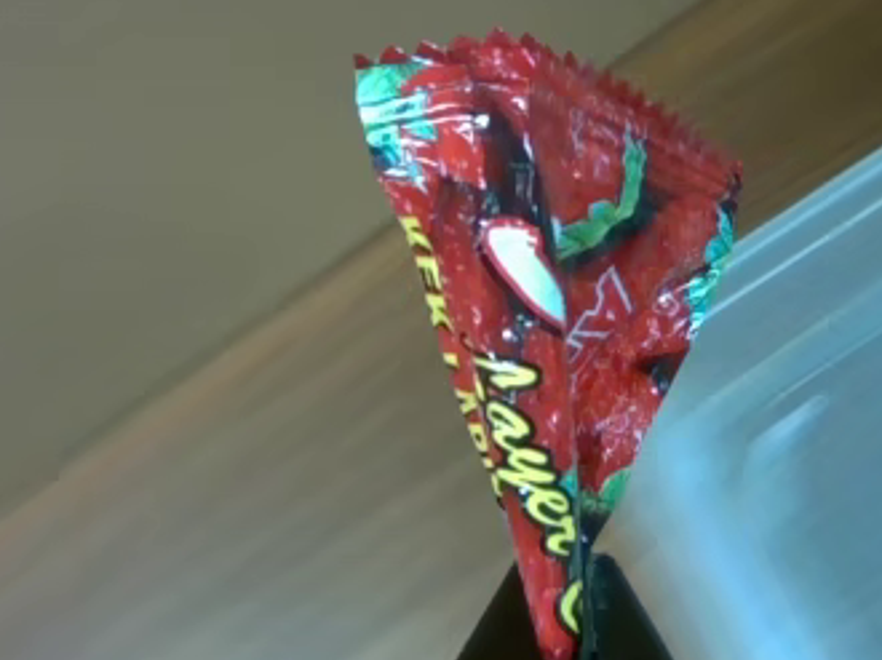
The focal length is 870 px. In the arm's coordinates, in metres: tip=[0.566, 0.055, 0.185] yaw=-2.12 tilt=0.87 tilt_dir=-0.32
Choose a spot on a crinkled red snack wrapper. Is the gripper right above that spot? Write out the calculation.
Crinkled red snack wrapper: pixel (549, 279)
Going straight down, the gripper lands at: (726, 630)
Gap right in the picture ~ 0.009 m (as if seen from straight overhead; perspective puts the point's pixel left of the landing spot)
Gap up in the picture ~ 0.021 m
Picture right, in the arm's axes = (cos(yaw), sin(yaw)) = (cos(-2.12), sin(-2.12)) = (-0.522, -0.853)
Picture up, in the arm's axes = (-sin(yaw), cos(yaw)) = (0.853, -0.522)
Move = gap right * picture right + gap up * picture up = 0.009 * (-0.522, -0.853) + 0.021 * (0.853, -0.522) = (0.013, -0.019) m
Goal = tip + move = (0.566, 0.055) + (0.013, -0.019) = (0.579, 0.036) m
Length of the move = sqrt(0.013**2 + (-0.019)**2) = 0.023 m
Lined up (within 0.02 m)? 0.023 >= 0.02, so no
